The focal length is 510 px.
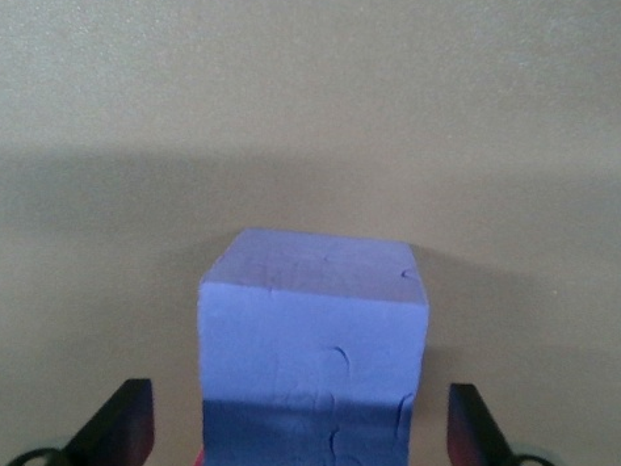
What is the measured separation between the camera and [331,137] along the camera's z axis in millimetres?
172

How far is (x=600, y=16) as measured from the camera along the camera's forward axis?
0.15 metres

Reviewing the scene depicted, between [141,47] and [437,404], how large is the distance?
167 millimetres

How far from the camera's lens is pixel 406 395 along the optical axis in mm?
131

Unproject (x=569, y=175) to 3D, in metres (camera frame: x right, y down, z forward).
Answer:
(0.087, -0.019, 0.167)

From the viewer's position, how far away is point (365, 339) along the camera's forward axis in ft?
0.42

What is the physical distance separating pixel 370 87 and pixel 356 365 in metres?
0.09

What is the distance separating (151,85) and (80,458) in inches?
4.57

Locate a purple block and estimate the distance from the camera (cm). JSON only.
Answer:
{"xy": [313, 359], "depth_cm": 13.1}

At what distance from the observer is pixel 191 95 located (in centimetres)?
17.4

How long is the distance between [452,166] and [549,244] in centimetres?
4.4

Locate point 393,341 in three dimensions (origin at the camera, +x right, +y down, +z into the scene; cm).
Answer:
(2.1, 2.7, 12.8)

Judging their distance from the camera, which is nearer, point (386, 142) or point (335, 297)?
point (335, 297)

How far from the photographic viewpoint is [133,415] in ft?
0.46

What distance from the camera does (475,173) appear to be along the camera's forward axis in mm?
170

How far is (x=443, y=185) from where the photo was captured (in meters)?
0.17

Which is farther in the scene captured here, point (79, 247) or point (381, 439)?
point (79, 247)

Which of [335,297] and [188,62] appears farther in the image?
[188,62]
